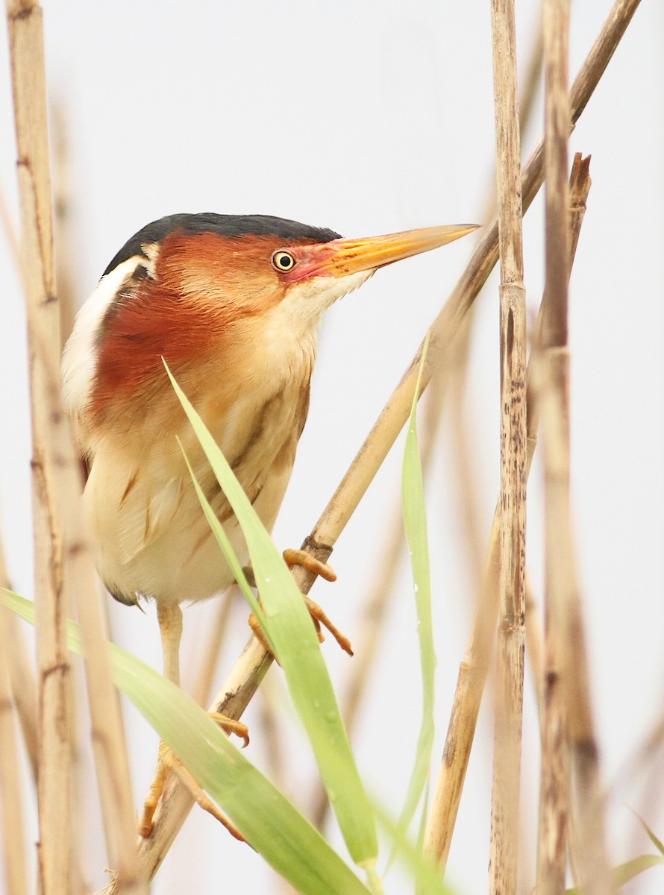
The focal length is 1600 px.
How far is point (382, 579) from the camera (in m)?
0.543
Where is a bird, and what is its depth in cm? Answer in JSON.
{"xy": [227, 377], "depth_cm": 59.1}
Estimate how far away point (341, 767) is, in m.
0.417
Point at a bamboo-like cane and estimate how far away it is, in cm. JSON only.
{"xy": [484, 617], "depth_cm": 47.9}
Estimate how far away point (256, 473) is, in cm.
62.9
